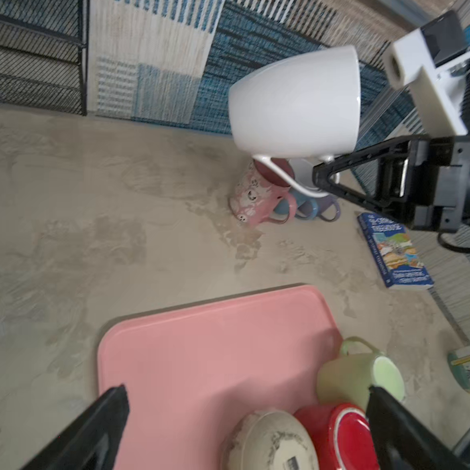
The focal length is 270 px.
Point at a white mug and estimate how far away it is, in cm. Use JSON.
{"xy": [296, 102], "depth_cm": 20.7}
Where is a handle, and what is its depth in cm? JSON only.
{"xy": [352, 338], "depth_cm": 45.7}
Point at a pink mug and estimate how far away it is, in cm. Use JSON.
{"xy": [261, 188], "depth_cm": 47.2}
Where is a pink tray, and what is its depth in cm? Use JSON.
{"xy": [212, 362], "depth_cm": 37.1}
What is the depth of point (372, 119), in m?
0.865
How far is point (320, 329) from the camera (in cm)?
48.1
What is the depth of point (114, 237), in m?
0.411
